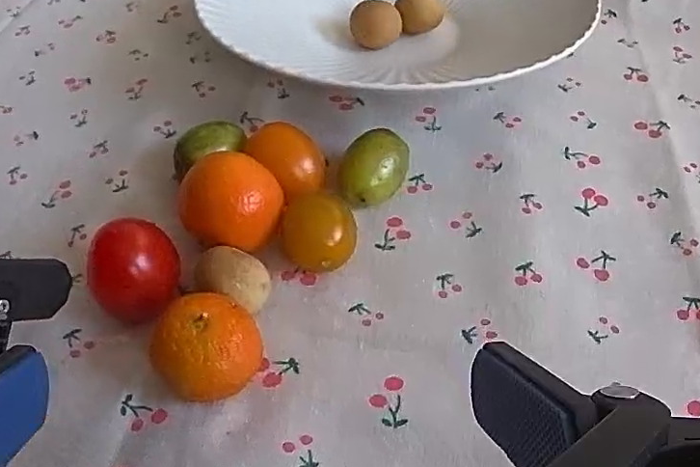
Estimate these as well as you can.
If the image were rotated 90 degrees counterclockwise, would the green fruit at column 375, row 163 be above or below the red tomato at column 134, row 263? Answer: Above.
If the gripper were lined up over the red tomato at column 134, row 263 but meant to reach the green fruit at column 375, row 163, which way should it shift in the image, right or left? Answer: Right.
